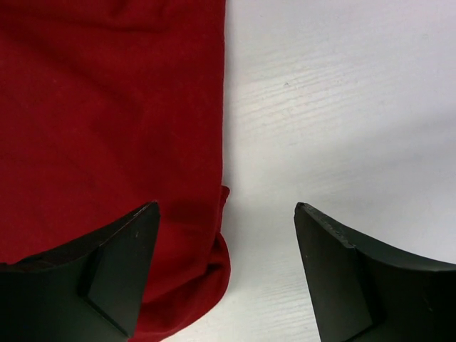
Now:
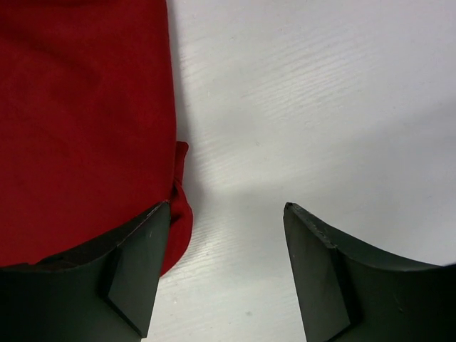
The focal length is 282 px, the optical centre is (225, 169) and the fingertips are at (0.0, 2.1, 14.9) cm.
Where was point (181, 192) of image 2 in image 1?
[222, 240]
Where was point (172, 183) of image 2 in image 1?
[215, 235]
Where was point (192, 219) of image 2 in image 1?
[230, 266]
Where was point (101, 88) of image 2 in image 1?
[144, 123]
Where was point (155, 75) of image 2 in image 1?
[205, 115]
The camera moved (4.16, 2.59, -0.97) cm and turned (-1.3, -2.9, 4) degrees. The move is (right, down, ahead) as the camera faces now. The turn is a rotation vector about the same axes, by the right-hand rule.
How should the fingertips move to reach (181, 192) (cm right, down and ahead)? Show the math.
Match in image 1: (222, 240)
Lens distortion: small
With the camera's turn undone = (222, 240) rotated by (1.3, 2.9, -4) degrees = (241, 233)
Parallax in x = 241 - 181 = 60 px
Pixels from centre = 241 - 225 = 16 px
Depth = (focal length · move right - pixels from centre · move ahead) / parallax = (282 · 4.16 - 16 · (-0.97)) / 60 = (1173.12 - (-15.52)) / 60 = 1188.64 / 60 = 19.8 cm
Right of the camera = (x - centre x) · depth / focal length = (181 - 225) · 19.8 / 282 = -3.1 cm
Down from the camera = (y - centre y) · depth / focal length = (192 - 169) · 19.8 / 282 = 1.6 cm
From the fingertips = (right, down, depth) - fingertips = (-3.1, 1.6, 19.8) - (0.0, 2.1, 14.9) = (-3.1, -0.5, 4.9) cm
Would the fingertips close on that exact spot? no
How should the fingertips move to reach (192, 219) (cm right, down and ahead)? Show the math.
Match in image 1: (230, 266)
Lens distortion: small
With the camera's turn undone = (230, 266) rotated by (1.3, 2.9, -4) degrees = (251, 258)
Parallax in x = 251 - 192 = 59 px
Pixels from centre = 251 - 225 = 26 px
Depth = (focal length · move right - pixels from centre · move ahead) / parallax = (282 · 4.16 - 26 · (-0.97)) / 59 = (1173.12 - (-25.22)) / 59 = 1198.34 / 59 = 20.3 cm
Right of the camera = (x - centre x) · depth / focal length = (192 - 225) · 20.3 / 282 = -2.4 cm
Down from the camera = (y - centre y) · depth / focal length = (219 - 169) · 20.3 / 282 = 3.6 cm
From the fingertips = (right, down, depth) - fingertips = (-2.4, 3.6, 20.3) - (0.0, 2.1, 14.9) = (-2.4, 1.5, 5.4) cm
Would the fingertips close on that exact spot? no
